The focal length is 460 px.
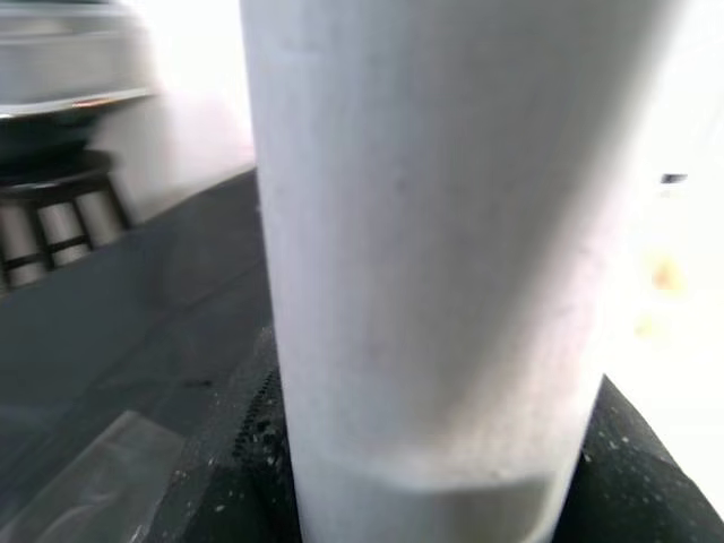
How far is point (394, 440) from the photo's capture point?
56 mm

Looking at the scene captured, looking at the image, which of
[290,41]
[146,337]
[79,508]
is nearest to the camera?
[290,41]

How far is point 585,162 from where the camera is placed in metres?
0.046

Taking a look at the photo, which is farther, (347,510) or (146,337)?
(146,337)

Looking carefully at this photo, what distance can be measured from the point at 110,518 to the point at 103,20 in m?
0.907

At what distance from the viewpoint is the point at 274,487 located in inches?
2.42

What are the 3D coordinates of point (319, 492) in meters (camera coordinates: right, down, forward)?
(-0.006, 0.030, 0.060)

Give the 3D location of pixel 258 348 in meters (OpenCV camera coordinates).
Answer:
(-0.018, 0.014, 0.077)

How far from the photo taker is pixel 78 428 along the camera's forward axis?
0.275m

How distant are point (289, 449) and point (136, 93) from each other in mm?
1015

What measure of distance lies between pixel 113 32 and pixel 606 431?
3.407ft

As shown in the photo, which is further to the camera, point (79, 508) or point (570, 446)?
point (79, 508)

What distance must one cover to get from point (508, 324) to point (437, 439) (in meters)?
0.017

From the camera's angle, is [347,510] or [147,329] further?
[147,329]

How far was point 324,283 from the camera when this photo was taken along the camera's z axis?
0.054m

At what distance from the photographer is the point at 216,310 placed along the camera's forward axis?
378mm

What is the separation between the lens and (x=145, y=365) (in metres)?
0.322

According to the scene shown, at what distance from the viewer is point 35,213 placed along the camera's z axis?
91.0 centimetres

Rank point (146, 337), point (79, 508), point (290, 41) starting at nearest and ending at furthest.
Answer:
point (290, 41), point (79, 508), point (146, 337)

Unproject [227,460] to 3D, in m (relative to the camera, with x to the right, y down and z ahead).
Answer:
(-0.018, 0.025, 0.059)

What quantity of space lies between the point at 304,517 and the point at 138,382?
0.936 feet

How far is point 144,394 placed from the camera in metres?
0.299

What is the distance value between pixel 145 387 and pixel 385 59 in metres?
0.317
